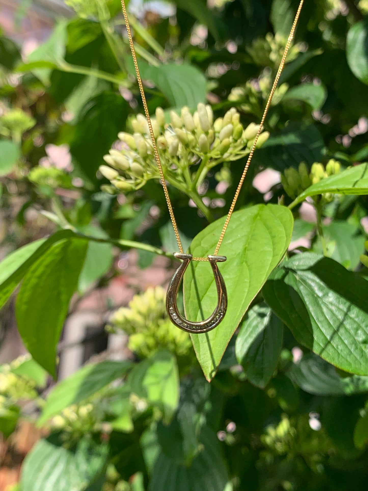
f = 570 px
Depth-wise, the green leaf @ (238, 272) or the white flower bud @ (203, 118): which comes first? The green leaf
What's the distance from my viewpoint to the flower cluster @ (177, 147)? Around 17.3 cm
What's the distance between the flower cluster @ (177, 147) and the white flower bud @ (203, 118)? Around 1.2 cm
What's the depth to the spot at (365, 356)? Around 15.4 cm
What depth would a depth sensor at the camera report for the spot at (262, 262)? Around 14.3 cm
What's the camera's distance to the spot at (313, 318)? Around 15.8 cm
